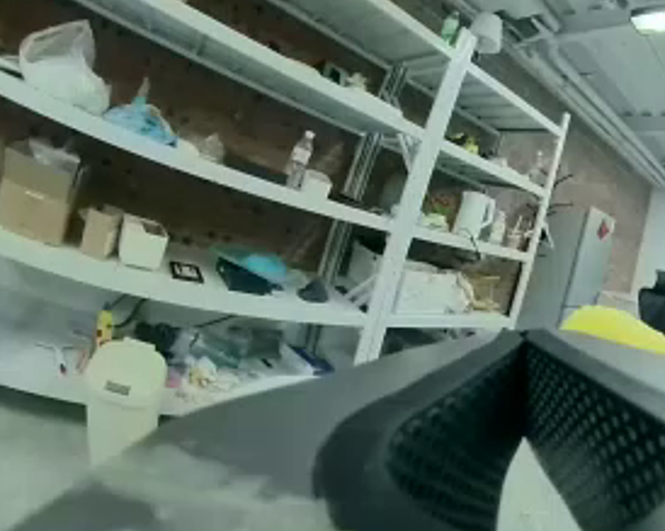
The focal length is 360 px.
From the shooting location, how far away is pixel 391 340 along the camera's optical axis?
1.984 m

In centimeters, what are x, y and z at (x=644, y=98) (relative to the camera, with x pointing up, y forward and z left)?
(152.6, 240.9, -293.7)

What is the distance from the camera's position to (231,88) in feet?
5.713

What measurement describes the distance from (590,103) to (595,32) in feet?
3.112

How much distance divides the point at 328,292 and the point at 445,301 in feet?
1.864

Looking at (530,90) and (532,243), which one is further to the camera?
(530,90)

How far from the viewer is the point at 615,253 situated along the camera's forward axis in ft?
12.486

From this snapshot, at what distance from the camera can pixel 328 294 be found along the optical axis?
179.4 cm

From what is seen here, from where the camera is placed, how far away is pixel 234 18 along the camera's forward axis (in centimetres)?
162.7

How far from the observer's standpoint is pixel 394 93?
1.963 metres

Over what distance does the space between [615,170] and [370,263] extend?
11.493ft

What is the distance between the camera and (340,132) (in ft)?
6.554

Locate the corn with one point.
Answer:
(637, 340)

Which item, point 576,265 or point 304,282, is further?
point 576,265

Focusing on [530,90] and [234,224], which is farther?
[530,90]

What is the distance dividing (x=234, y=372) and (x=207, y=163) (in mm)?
856

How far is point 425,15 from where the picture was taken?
6.354 feet

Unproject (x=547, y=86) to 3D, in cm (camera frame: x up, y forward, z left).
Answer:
(150.8, 250.7, -175.4)
